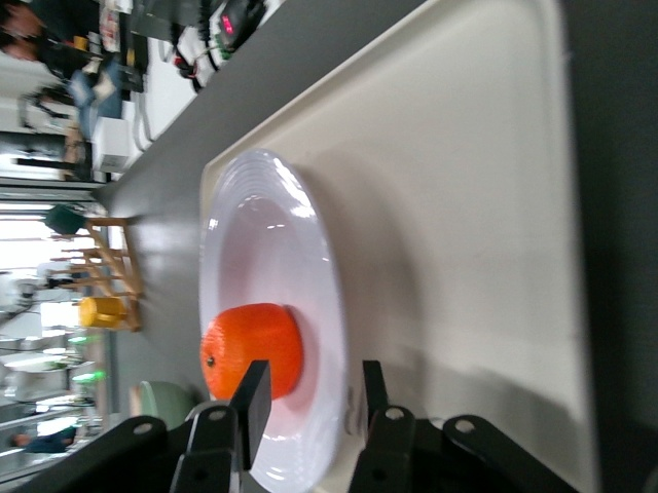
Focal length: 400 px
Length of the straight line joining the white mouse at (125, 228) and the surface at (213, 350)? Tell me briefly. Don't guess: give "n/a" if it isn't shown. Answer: n/a
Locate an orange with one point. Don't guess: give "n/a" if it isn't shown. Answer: (252, 349)
